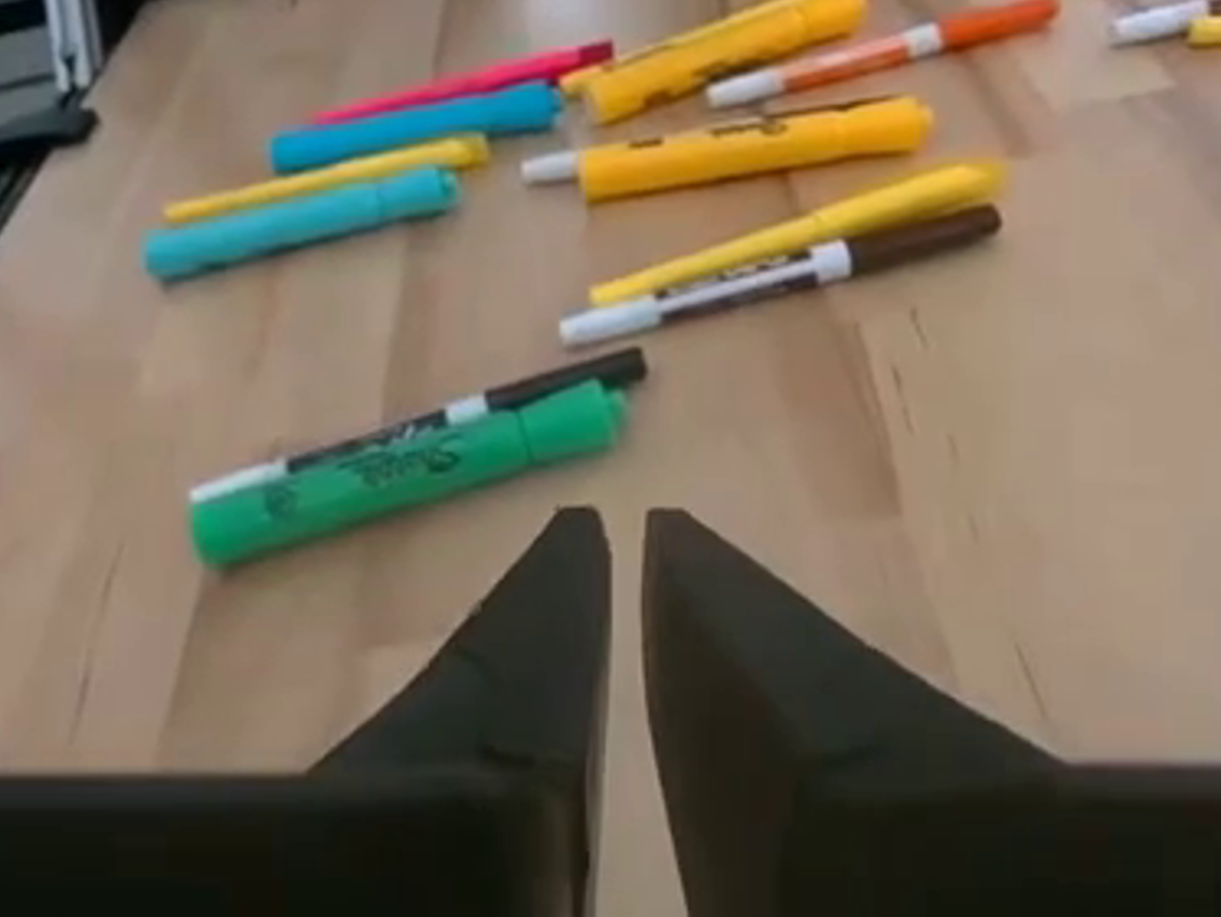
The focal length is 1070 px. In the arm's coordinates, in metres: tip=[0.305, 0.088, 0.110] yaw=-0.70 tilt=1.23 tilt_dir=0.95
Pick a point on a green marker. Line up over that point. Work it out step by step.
Green marker: at (420, 473)
Going straight down, the gripper lands: below the image
Error right in the image ≈ -0.065 m
Error up in the image ≈ 0.131 m
Image right, in the arm's axes = (cos(yaw), sin(yaw)) = (cos(-0.70), sin(-0.70)) = (0.765, -0.644)
Image up, in the arm's axes = (-sin(yaw), cos(yaw)) = (0.644, 0.765)
Move = error right × image right + error up × image up = -0.065 × (0.765, -0.644) + 0.131 × (0.644, 0.765) = (0.035, 0.142) m
Goal = tip + move = (0.305, 0.088) + (0.035, 0.142) = (0.340, 0.230) m
Distance to move = √(0.035² + 0.142²) = 0.146 m
Lined up before moving (within 0.02 m)? 0.146 ≥ 0.02, so no
